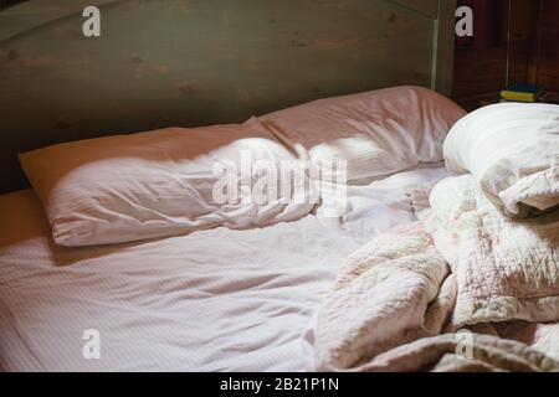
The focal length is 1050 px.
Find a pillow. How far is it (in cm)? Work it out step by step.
Position in the image: (162, 184)
Edge pixels: (37, 191), (301, 179)
Apparent size = sqrt((301 - 37)^2 + (191 - 179)^2) = 264 px
Physical size ≈ 63.0 cm
Distance from the camera = focal length * physical size / apparent size = 1050 * 63.0 / 264 = 250.6 cm
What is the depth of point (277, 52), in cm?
299.0
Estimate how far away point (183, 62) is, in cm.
286.5
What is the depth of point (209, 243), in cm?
240.0
